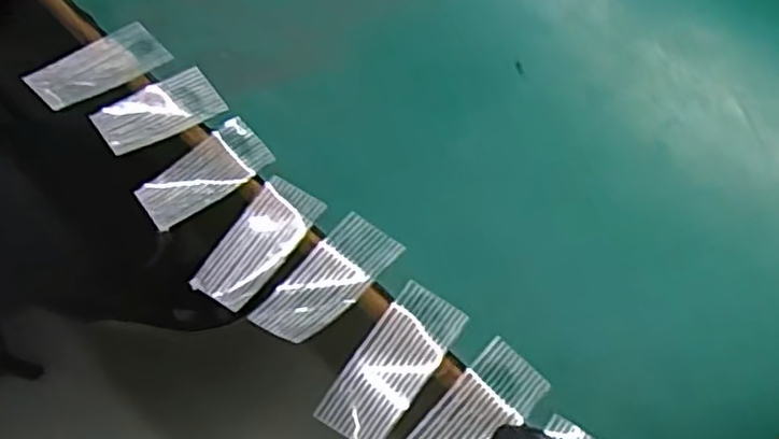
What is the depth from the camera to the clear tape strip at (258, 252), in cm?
22.8
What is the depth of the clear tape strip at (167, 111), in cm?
24.1
